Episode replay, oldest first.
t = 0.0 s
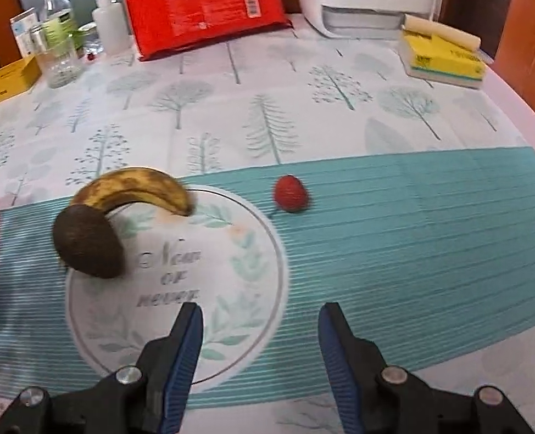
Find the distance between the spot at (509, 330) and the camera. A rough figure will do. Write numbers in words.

twenty-three centimetres

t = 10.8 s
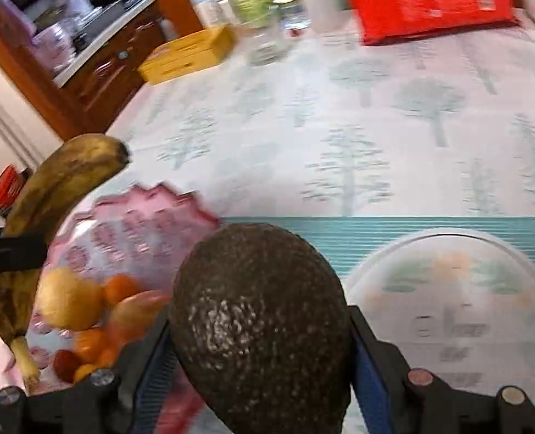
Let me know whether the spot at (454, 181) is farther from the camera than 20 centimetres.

yep

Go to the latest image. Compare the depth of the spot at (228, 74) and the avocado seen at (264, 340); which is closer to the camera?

the avocado seen at (264, 340)

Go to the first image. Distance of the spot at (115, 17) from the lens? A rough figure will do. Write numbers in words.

fifty-four centimetres

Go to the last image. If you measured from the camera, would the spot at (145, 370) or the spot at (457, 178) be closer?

the spot at (145, 370)

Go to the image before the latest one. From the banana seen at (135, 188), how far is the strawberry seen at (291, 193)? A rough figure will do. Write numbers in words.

fifteen centimetres

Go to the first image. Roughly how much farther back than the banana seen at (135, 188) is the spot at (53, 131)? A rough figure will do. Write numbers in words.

twelve centimetres

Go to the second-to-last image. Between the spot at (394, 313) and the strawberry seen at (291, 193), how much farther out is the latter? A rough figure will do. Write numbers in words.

four centimetres

